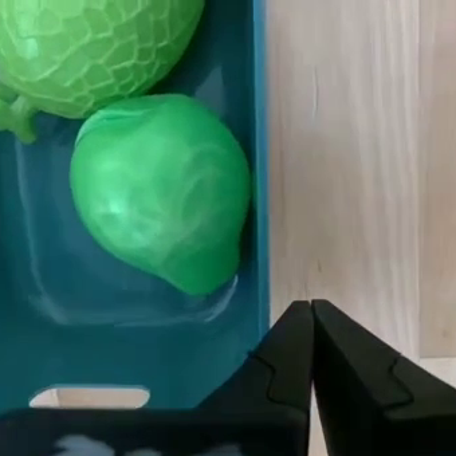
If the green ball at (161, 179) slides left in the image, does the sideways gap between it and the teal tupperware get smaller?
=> yes
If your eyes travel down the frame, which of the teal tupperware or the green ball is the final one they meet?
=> the teal tupperware
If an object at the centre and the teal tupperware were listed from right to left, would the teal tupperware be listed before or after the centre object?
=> after
